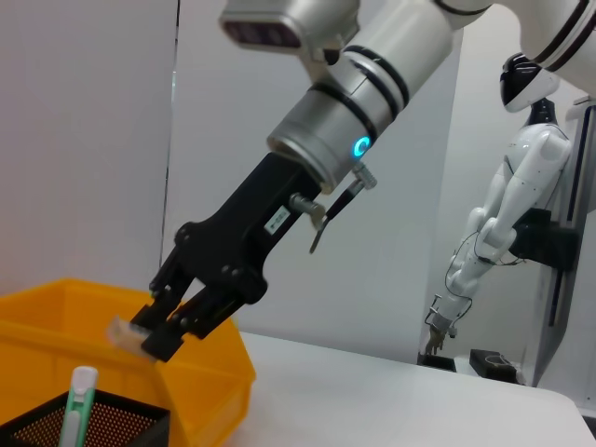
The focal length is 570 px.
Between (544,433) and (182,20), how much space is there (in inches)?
27.52

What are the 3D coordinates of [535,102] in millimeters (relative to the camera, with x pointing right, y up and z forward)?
(819, 412, 1918)

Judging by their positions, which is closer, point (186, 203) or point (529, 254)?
point (186, 203)

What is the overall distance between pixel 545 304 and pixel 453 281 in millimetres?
309

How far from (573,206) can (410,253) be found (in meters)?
1.299

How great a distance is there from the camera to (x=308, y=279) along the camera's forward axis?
82.2 cm

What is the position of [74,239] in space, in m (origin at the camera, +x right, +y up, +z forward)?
(-0.254, -0.017, 0.670)

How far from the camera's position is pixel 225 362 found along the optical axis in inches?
21.19

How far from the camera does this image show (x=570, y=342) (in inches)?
72.24

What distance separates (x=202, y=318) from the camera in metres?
0.397

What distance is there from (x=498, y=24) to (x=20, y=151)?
216.2cm

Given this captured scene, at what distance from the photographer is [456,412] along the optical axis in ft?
2.121

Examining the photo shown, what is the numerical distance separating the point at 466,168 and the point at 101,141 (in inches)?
76.73

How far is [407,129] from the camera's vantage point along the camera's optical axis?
770 mm

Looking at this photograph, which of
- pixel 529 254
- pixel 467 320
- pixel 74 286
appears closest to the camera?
pixel 74 286

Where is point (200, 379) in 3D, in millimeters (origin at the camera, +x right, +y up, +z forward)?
(-86, -146, 539)

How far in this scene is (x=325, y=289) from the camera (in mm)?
819

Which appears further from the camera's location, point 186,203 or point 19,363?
point 186,203

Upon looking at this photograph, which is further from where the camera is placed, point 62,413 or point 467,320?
point 467,320

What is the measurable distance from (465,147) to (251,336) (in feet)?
5.918

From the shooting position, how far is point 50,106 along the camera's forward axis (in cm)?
60.2

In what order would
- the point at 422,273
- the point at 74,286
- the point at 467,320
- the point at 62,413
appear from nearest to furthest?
the point at 62,413
the point at 74,286
the point at 422,273
the point at 467,320

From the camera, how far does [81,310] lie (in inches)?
22.65
